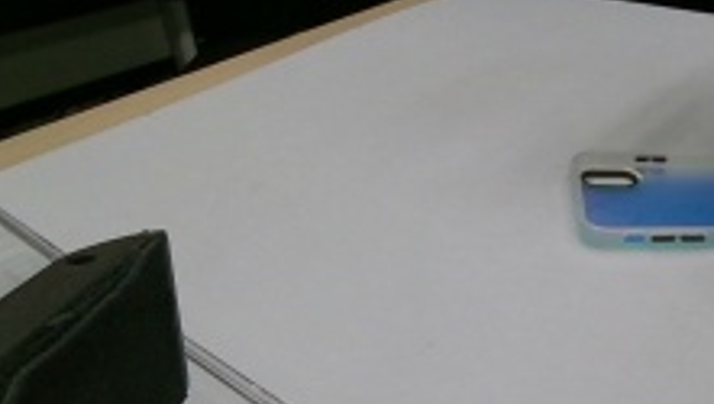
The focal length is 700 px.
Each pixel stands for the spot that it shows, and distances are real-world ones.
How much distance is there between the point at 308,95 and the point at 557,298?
274 mm

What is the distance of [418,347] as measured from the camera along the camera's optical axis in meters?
0.263

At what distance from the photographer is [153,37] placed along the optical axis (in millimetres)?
1850

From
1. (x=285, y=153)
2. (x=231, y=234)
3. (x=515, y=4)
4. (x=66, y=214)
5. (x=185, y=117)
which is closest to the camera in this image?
(x=231, y=234)

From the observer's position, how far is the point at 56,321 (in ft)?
0.243

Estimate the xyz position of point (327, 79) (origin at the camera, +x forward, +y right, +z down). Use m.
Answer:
(0.521, -0.018, -0.087)

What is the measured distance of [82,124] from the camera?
1.781 feet

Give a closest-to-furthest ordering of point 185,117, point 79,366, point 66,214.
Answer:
point 79,366
point 66,214
point 185,117

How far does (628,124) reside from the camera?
40.9 cm

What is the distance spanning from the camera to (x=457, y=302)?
28.3 centimetres

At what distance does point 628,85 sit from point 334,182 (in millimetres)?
222

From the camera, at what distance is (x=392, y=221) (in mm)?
345

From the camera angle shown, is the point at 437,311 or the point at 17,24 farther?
the point at 17,24

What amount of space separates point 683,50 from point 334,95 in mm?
265

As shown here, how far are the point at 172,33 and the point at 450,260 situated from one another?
5.442 ft

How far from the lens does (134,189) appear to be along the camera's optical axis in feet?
1.327

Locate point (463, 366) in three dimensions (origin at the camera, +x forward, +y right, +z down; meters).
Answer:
(0.250, 0.039, 0.060)

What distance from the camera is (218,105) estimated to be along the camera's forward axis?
0.500m

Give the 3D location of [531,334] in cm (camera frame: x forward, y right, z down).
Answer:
(26.0, 6.7, 5.1)

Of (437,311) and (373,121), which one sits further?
(373,121)

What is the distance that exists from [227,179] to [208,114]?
9.8 cm

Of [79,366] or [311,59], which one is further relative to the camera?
[311,59]

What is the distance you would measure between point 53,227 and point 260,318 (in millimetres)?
145
